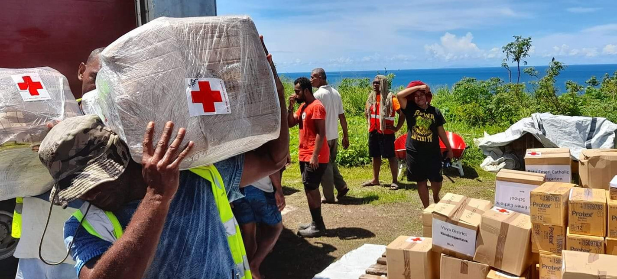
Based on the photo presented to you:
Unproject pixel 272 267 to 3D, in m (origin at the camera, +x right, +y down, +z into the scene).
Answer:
(-0.34, 1.20, 4.32)

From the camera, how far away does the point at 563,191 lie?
2.58 metres

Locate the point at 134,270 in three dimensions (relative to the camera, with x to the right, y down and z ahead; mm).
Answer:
(-483, 362, 1277)

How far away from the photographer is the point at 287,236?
5094 millimetres

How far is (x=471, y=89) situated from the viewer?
10.9m

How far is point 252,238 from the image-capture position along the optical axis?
12.5 ft

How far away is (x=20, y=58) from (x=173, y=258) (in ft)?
11.1

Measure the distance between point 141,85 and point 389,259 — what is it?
2.16 metres

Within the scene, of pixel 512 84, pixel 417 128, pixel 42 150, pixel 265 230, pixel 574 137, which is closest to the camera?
pixel 42 150

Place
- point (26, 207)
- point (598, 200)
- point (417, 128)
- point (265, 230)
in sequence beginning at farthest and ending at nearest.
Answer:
point (417, 128), point (265, 230), point (598, 200), point (26, 207)

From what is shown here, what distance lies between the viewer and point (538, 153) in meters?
3.19

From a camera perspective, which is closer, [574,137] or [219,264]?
[219,264]

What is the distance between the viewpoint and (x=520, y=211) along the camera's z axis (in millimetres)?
2855

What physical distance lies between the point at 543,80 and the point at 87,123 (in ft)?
30.3

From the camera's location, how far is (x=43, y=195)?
1.99 meters

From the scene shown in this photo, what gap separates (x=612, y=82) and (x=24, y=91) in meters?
10.7

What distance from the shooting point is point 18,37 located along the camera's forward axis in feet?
12.8

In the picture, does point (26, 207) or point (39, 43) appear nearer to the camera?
point (26, 207)

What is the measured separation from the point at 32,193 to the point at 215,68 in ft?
3.84

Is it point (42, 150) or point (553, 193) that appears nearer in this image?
point (42, 150)

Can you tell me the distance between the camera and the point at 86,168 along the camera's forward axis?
1326mm

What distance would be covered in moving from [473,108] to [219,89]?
9416 mm

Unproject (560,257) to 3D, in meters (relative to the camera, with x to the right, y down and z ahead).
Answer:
(1.36, 0.64, 2.48)
